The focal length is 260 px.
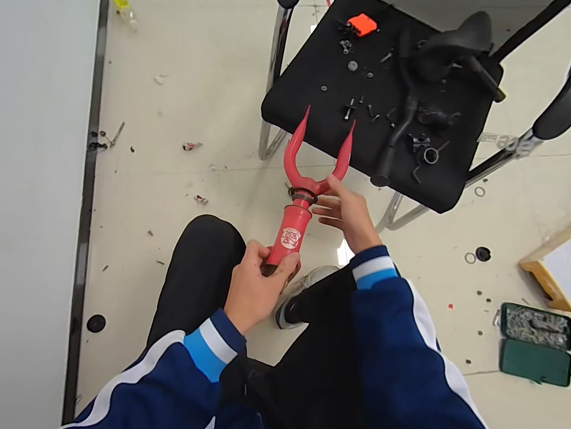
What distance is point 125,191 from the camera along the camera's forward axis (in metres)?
0.958

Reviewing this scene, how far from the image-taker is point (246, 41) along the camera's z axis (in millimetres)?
1119

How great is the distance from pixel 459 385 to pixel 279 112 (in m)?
0.554

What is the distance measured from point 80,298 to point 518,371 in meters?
1.521

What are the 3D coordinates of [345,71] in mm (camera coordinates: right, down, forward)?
(137, -328, 598)

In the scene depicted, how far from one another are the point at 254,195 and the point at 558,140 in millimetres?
1374

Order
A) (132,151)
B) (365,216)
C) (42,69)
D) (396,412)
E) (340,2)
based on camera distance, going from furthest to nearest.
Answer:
(132,151) > (42,69) > (340,2) > (365,216) > (396,412)

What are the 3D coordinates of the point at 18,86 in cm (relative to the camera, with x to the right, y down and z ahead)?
(-71.8, -34.5, 69.1)

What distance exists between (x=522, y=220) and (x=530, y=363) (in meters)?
0.512

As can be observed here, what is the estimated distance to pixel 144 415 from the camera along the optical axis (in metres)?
0.275

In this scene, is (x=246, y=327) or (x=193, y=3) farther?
(x=193, y=3)

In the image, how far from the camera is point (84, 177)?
0.912m

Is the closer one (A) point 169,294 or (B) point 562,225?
(A) point 169,294

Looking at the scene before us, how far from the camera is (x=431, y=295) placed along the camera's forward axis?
3.211 feet

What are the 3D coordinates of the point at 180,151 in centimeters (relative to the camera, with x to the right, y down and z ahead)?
(-40.7, -24.3, 99.7)

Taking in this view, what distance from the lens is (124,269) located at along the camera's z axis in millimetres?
917

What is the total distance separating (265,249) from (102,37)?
1217mm

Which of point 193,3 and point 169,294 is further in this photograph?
point 193,3

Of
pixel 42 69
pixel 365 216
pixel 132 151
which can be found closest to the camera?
pixel 365 216

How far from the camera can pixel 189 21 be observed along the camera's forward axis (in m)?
1.131

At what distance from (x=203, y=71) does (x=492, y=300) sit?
4.703 ft

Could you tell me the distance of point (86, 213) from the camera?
908 millimetres

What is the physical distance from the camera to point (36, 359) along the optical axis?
0.697 m
